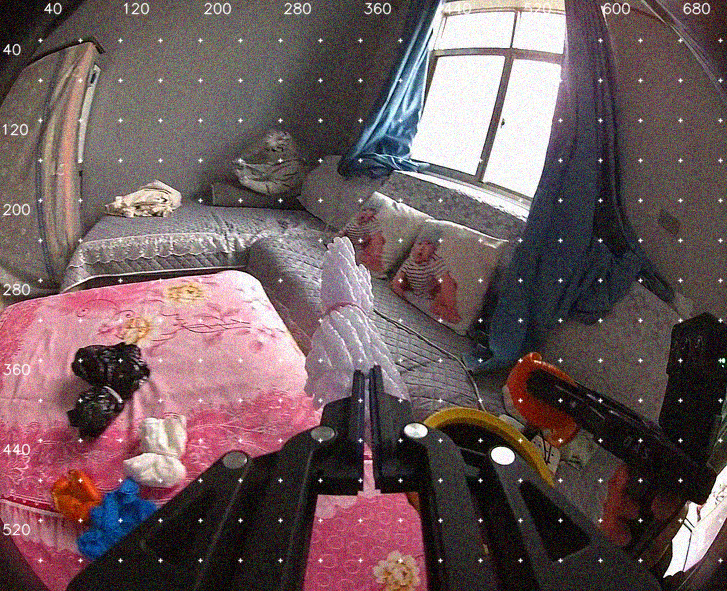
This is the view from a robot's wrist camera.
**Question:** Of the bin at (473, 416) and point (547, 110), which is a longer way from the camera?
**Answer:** I'd go with point (547, 110).

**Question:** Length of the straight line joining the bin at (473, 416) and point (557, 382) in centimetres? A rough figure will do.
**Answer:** Close to 32 centimeters.

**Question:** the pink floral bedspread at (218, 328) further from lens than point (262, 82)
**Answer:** no

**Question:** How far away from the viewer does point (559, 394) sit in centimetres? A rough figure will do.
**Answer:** Point (559, 394) sits about 14 centimeters away.

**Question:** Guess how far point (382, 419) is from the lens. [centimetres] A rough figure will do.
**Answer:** Approximately 9 centimeters.

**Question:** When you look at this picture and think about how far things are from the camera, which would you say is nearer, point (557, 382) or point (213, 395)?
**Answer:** Closer: point (557, 382)

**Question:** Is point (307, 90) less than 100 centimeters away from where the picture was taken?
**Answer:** no

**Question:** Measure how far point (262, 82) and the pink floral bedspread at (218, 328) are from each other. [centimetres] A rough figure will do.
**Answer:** approx 215 centimeters

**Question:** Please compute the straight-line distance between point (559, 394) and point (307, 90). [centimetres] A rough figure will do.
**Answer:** Estimated: 253 centimeters.

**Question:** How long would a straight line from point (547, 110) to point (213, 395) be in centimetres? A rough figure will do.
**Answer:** Best guess: 195 centimeters.

